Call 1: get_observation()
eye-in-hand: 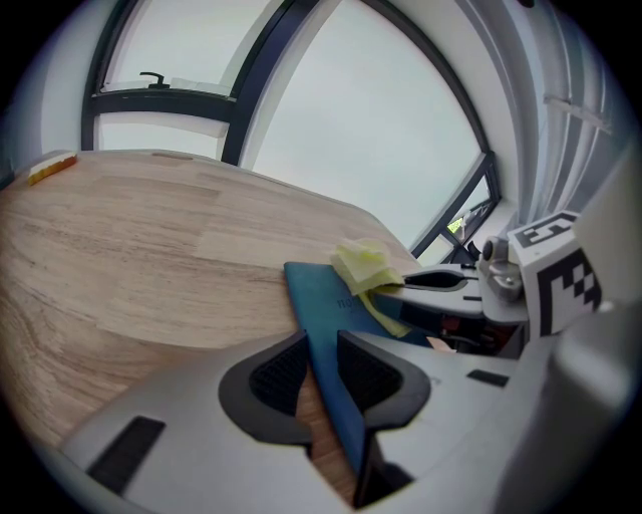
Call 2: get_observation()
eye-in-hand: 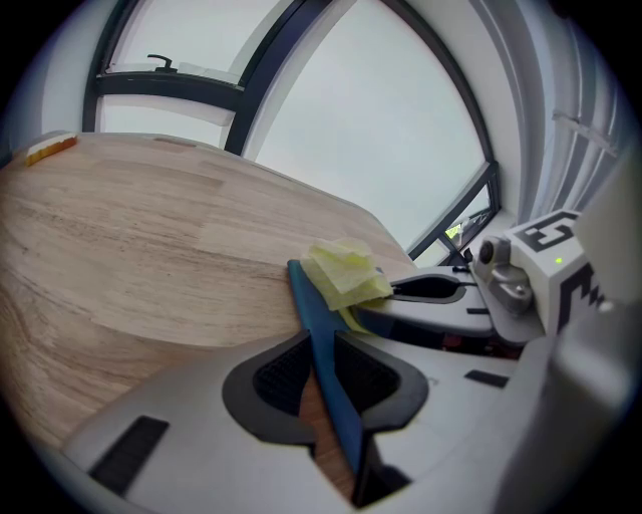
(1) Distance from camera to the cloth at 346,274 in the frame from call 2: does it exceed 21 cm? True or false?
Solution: False.
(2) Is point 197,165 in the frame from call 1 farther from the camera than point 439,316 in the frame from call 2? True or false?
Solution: True.
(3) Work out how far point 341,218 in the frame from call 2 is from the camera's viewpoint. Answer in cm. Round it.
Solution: 34 cm.
